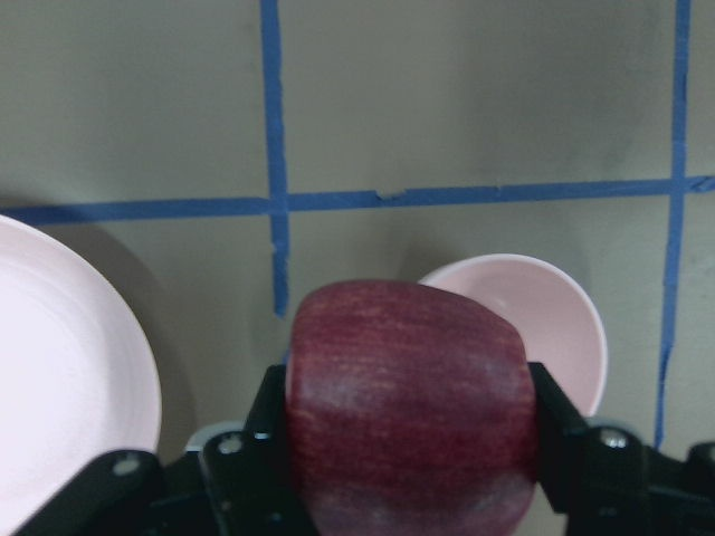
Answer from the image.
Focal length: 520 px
is the point at x=322, y=46 more distant from the lens than the point at x=655, y=462 yes
is the point at x=638, y=472 more distant from the lens than the point at x=585, y=251 no
is the point at x=659, y=510 more distant from the lens than the point at x=194, y=238 no
At what distance from the camera does the point at x=198, y=144 appear? about 26.9 centimeters
